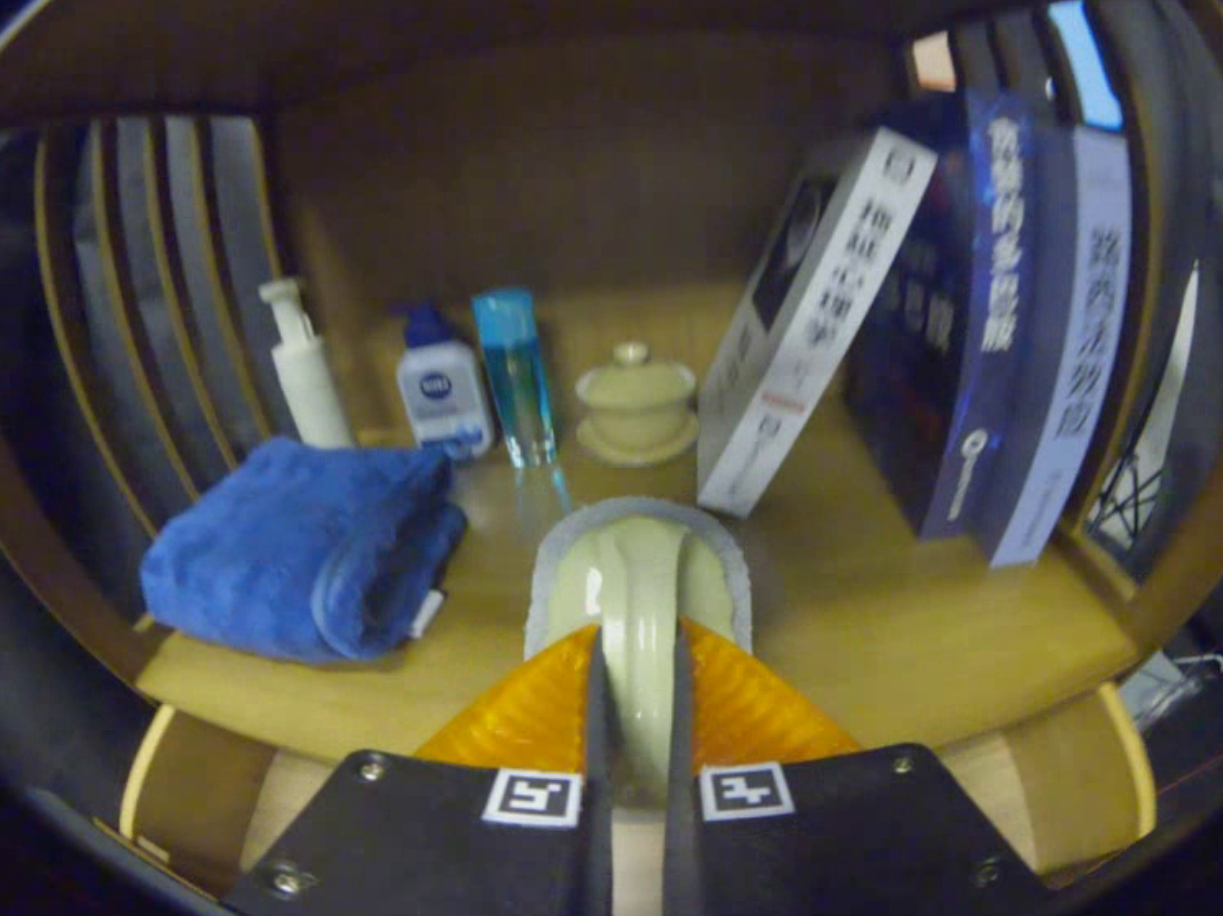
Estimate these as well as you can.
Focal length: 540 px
Measured across, the lidded cup comes to 0.076m.
For the squat white bottle at (444, 384) versus the folded blue towel, closer to the camera is the folded blue towel.
distance from the wooden tabletop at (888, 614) to the white pump bottle at (302, 368) is roughly 0.414m
The white pump bottle at (302, 368) appears at a camera distance of 0.337m.
